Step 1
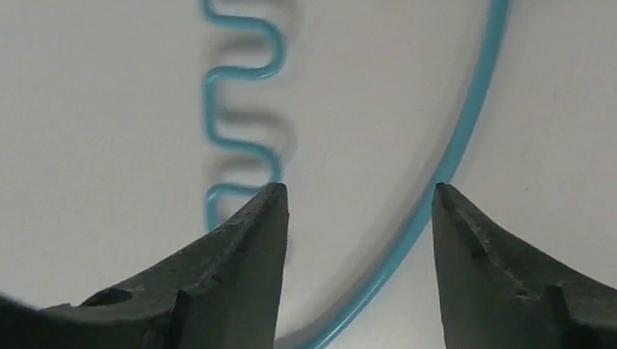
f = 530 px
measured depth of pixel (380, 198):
21.6cm
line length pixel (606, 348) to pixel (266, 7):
17.7cm
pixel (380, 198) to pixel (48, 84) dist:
14.5cm
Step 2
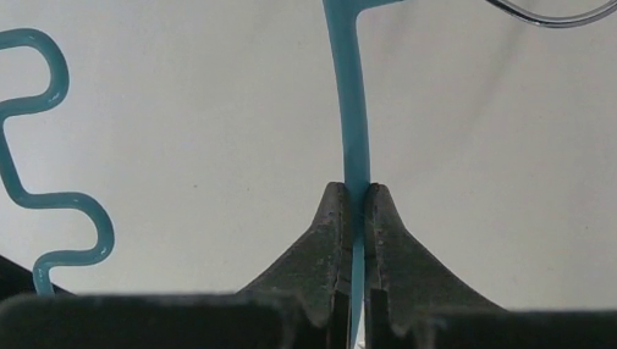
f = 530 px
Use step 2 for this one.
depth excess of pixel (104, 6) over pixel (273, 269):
24.3cm
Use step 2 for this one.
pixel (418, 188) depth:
28.8cm
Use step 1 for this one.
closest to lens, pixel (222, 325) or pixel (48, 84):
Pixel (222, 325)
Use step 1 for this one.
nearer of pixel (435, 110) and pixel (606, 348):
Pixel (606, 348)
